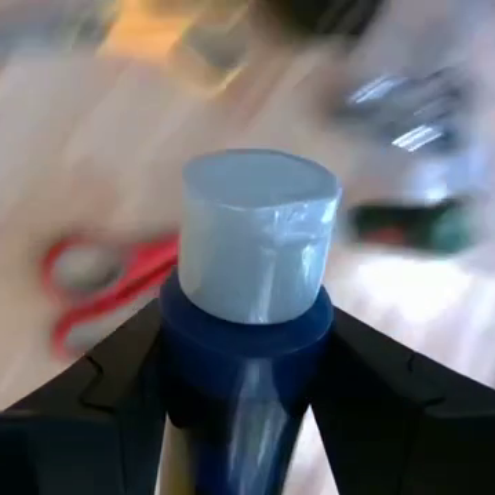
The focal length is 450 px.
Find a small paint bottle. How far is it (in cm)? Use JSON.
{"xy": [255, 276], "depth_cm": 7.4}
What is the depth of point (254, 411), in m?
0.079
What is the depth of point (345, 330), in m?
0.084
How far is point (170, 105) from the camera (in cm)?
26.7
